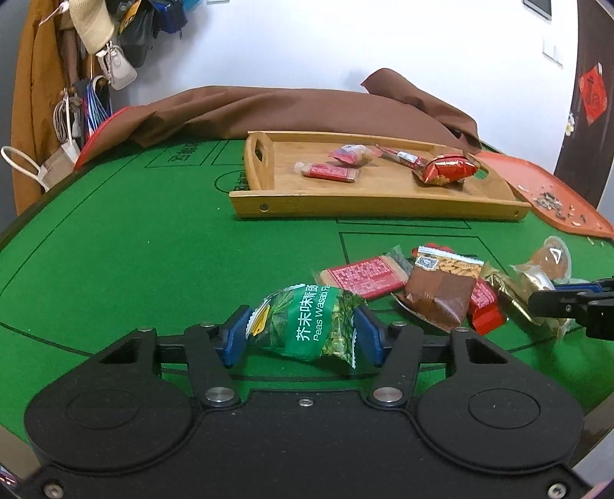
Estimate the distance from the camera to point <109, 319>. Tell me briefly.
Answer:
About 15.5cm from the camera.
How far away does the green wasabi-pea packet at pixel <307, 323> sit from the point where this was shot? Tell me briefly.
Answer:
13.6cm, roughly.
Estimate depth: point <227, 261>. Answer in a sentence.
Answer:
That's 21.6cm.
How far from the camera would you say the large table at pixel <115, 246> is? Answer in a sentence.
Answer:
The camera is 22.1cm from the large table at pixel <115, 246>.
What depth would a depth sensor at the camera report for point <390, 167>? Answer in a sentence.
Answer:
That's 39.1cm.
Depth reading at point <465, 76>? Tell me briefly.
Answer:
About 87.7cm.
